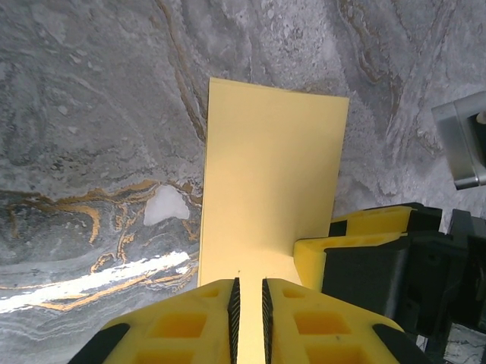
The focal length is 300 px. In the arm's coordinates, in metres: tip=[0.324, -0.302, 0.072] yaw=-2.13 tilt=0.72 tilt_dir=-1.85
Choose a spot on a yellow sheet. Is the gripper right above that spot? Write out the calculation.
Yellow sheet: pixel (274, 145)
Going straight down, the gripper lands at: (170, 235)
Gap right in the image ~ 0.063 m
Gap up in the image ~ 0.036 m
Image right, in the arm's axes = (cos(yaw), sin(yaw)) = (cos(-2.13), sin(-2.13)) = (-0.531, -0.848)
Image up, in the arm's axes = (-sin(yaw), cos(yaw)) = (0.848, -0.531)
Move = gap right * image right + gap up * image up = 0.063 * (-0.531, -0.848) + 0.036 * (0.848, -0.531) = (-0.003, -0.073) m
Goal = tip + move = (0.324, -0.302) + (-0.003, -0.073) = (0.321, -0.375) m
Length of the move = sqrt((-0.003)**2 + (-0.073)**2) = 0.073 m
Lined up (within 0.02 m)? 0.073 >= 0.02, so no
